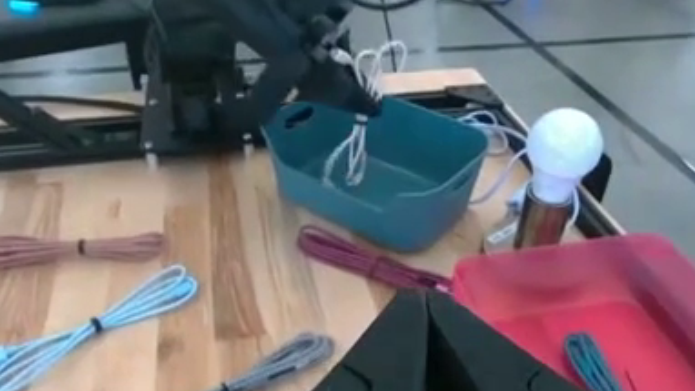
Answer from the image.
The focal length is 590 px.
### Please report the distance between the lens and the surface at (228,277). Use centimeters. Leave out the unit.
51.9

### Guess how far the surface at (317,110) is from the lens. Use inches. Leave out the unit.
25.5

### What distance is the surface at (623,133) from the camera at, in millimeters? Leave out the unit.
2613

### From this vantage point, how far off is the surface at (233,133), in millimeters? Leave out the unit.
681

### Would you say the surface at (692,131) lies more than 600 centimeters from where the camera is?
no

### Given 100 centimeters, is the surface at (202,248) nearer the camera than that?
yes

